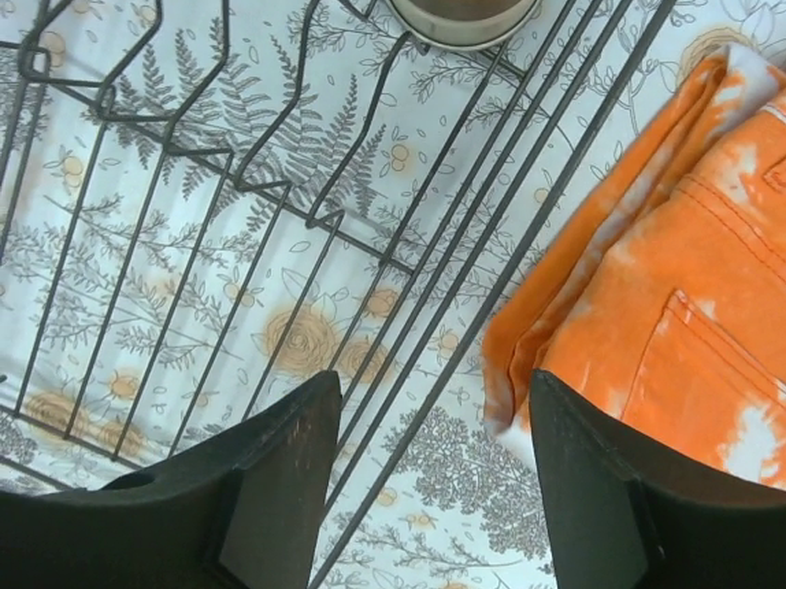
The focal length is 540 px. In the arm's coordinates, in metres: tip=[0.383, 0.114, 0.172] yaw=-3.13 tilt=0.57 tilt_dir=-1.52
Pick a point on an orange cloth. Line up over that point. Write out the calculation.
Orange cloth: at (699, 300)
Spot straight below the gripper: (445, 262)
Offset right in the picture ~ 0.123 m
Offset up in the picture ~ -0.008 m
Picture right, in the arm's axes = (cos(yaw), sin(yaw)) = (cos(-3.13), sin(-3.13)) = (-1.000, -0.012)
Picture up, in the arm's axes = (-sin(yaw), cos(yaw)) = (0.012, -1.000)
Move = offset right * picture right + offset up * picture up = 0.123 * (-1.000, -0.012) + (-0.008) * (0.012, -1.000) = (-0.123, 0.007) m
Goal = tip + move = (0.383, 0.114) + (-0.123, 0.007) = (0.260, 0.121) m
Distance to move = sqrt((-0.123)**2 + 0.007**2) = 0.123 m
Already lined up (within 0.02 m)? 0.123 >= 0.02, so no
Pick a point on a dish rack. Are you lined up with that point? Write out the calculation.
Dish rack: at (275, 180)
Spot straight below the gripper: (445, 262)
Offset right in the picture ~ -0.090 m
Offset up in the picture ~ 0.045 m
Picture right, in the arm's axes = (cos(yaw), sin(yaw)) = (cos(-3.13), sin(-3.13)) = (-1.000, -0.012)
Picture up, in the arm's axes = (-sin(yaw), cos(yaw)) = (0.012, -1.000)
Move = offset right * picture right + offset up * picture up = -0.090 * (-1.000, -0.012) + 0.045 * (0.012, -1.000) = (0.091, -0.044) m
Goal = tip + move = (0.383, 0.114) + (0.091, -0.044) = (0.474, 0.070) m
Distance to move = sqrt(0.091**2 + (-0.044)**2) = 0.101 m
Lined up (within 0.02 m)? 0.101 >= 0.02, so no
